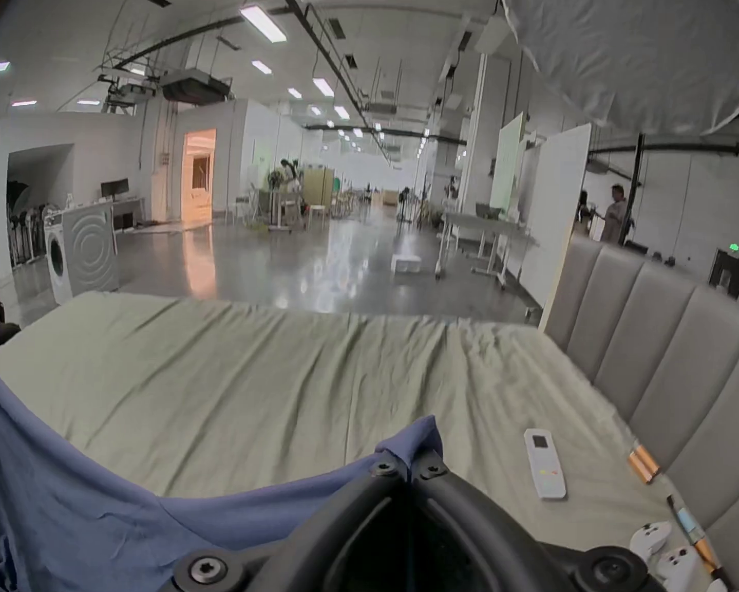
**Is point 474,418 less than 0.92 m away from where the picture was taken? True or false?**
true

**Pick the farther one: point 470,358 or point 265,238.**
point 265,238

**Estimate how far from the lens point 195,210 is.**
roughly 6.64 m

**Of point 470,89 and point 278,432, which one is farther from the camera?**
point 470,89

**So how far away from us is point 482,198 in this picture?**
roughly 5.15 m

